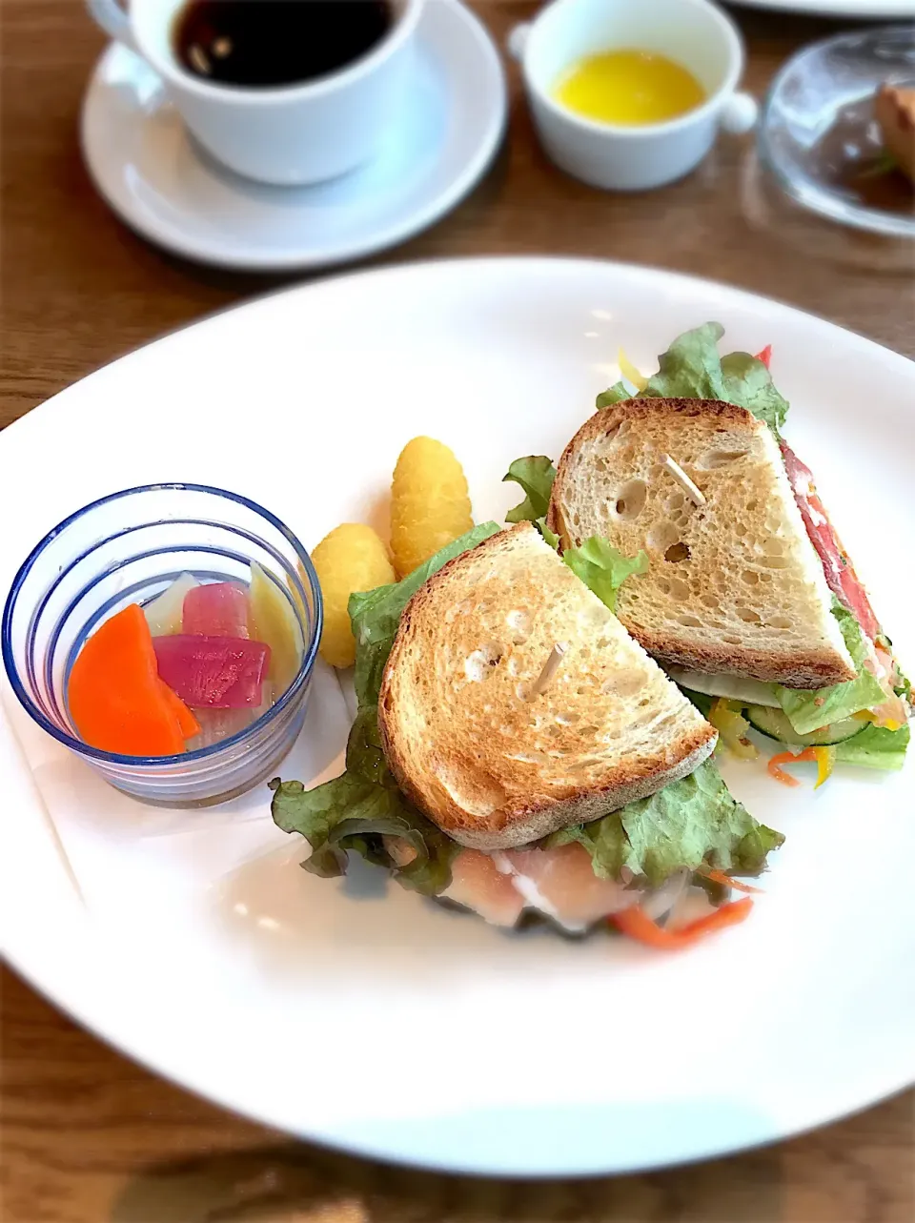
the toasted bread slice at (522,716) span across	7.4cm
